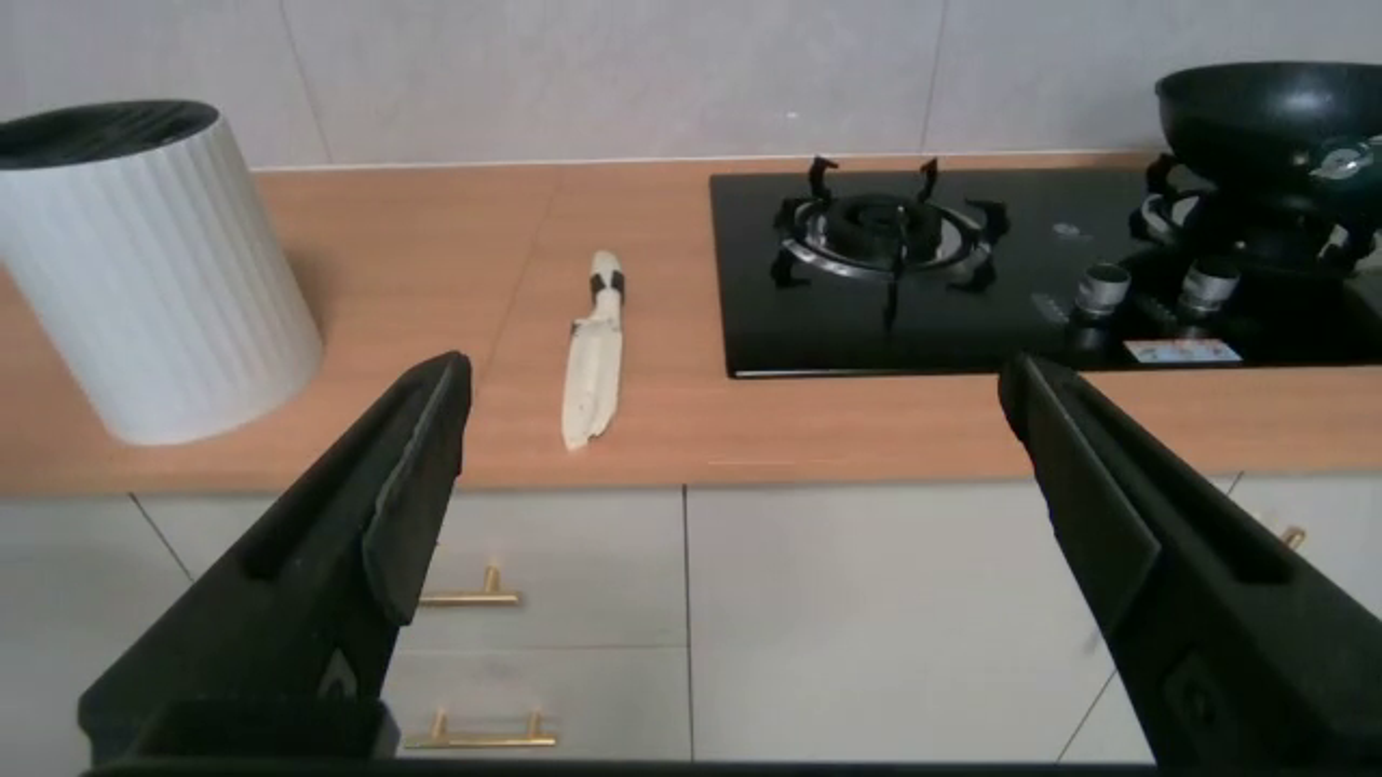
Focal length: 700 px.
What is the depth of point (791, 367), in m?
0.552
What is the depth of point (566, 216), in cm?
79.6
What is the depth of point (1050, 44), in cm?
85.0
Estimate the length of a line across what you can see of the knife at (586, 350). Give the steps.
True size ~ 4.5 cm
Edges: (568, 348), (621, 354)
Apparent size = sqrt((621 - 568)**2 + (354 - 348)**2) = 53 px
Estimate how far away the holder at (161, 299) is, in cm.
46.7
